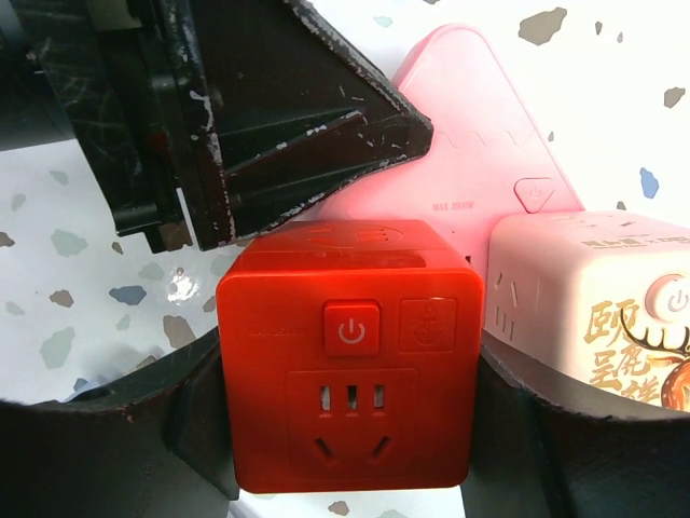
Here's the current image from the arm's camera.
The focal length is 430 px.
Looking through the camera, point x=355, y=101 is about 11.9 cm away.
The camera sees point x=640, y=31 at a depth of 19.9 cm.
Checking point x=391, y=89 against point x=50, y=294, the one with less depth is point x=391, y=89.
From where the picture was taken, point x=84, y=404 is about 6.5 cm away.
